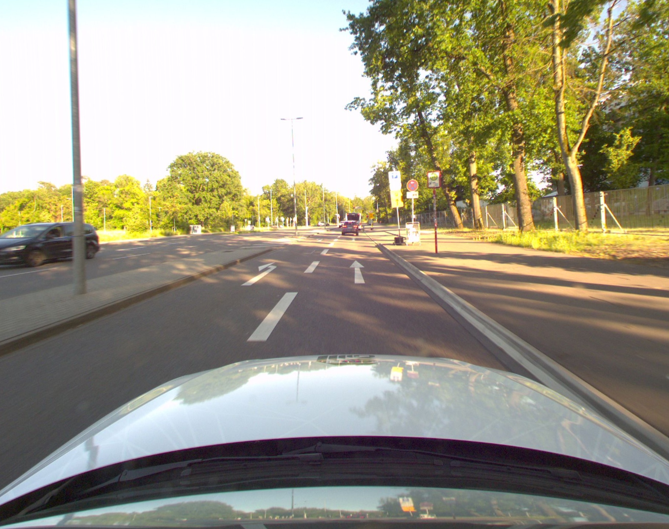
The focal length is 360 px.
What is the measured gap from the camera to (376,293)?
23.9ft

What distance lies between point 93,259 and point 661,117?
4016 centimetres

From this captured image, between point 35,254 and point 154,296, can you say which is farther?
point 35,254

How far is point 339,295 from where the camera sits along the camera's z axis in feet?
23.3

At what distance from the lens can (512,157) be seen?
16906 millimetres

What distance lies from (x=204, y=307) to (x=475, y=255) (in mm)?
8811

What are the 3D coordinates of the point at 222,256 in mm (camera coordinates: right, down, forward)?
(-4423, -353, 14297)

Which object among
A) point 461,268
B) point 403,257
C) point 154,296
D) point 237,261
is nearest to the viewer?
point 154,296

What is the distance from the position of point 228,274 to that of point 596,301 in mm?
8649

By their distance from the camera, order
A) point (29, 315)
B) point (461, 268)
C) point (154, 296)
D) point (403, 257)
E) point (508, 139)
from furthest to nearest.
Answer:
point (508, 139)
point (403, 257)
point (461, 268)
point (154, 296)
point (29, 315)

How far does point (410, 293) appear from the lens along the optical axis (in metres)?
7.25

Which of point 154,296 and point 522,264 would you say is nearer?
point 154,296

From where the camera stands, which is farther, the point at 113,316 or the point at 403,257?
the point at 403,257

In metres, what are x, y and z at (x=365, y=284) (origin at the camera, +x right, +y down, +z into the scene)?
(0.73, 0.43, 8.35)

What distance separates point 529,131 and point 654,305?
1414cm

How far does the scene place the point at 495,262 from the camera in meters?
9.70

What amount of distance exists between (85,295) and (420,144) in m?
27.8

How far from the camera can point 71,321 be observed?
551 centimetres

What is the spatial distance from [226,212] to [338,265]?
71487 millimetres

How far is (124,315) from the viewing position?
5936 mm

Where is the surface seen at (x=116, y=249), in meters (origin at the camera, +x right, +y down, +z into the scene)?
(-13.33, -0.98, 22.05)

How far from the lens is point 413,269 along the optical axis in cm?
997

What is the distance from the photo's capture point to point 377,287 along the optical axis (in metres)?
7.85
